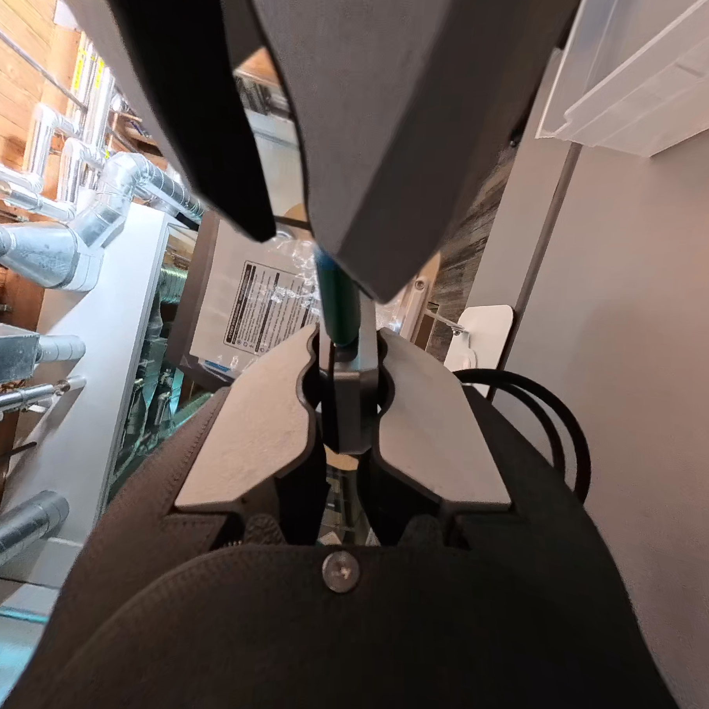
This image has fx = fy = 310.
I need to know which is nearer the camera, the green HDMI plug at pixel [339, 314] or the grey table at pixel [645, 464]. The green HDMI plug, by the look of it.
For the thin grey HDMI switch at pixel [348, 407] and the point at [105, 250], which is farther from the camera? The point at [105, 250] is deeper.
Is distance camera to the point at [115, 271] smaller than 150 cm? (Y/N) N
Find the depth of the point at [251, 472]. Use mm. Roughly 69 mm.
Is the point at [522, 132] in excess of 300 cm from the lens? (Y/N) N
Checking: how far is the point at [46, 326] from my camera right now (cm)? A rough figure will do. The point at [46, 326] sits about 250 cm away.
